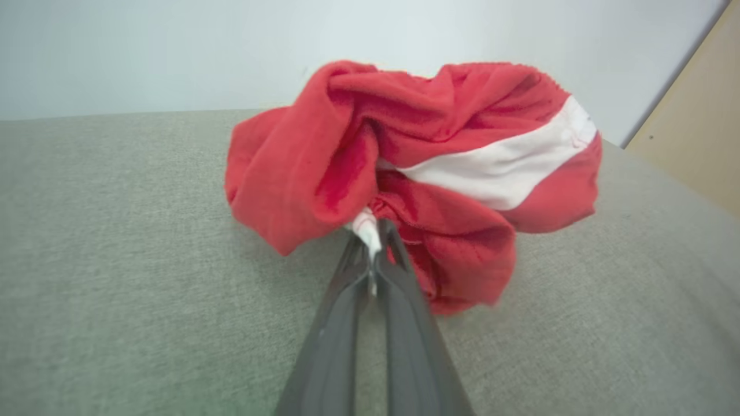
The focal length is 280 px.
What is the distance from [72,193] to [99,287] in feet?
0.258

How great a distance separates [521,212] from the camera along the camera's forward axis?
117 mm

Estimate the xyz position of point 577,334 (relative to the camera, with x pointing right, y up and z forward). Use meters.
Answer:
(0.114, -0.062, 0.148)

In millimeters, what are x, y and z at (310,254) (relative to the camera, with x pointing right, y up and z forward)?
(-32, -18, 149)

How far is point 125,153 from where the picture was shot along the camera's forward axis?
188mm

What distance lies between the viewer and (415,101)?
9.6 cm

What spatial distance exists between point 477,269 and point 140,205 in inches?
7.07

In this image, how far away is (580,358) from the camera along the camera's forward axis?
0.138m

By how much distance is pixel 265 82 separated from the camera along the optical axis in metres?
0.428

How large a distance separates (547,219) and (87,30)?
51.2 cm

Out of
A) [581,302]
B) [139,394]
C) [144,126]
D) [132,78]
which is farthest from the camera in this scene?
[132,78]

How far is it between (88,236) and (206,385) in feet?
0.334

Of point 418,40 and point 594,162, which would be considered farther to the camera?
point 418,40

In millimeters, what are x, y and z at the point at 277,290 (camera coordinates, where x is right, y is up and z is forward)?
(-43, -33, 131)

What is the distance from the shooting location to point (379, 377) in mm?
113

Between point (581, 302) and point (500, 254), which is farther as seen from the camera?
point (581, 302)

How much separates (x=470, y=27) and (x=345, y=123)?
559mm

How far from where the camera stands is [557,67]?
0.649 metres

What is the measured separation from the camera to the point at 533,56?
1.973 feet

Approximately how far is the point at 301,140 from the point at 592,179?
0.140 meters

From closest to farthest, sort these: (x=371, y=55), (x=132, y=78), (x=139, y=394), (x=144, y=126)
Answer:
(x=139, y=394) < (x=144, y=126) < (x=132, y=78) < (x=371, y=55)

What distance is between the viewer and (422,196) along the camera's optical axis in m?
0.112

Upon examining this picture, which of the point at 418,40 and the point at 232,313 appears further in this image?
the point at 418,40
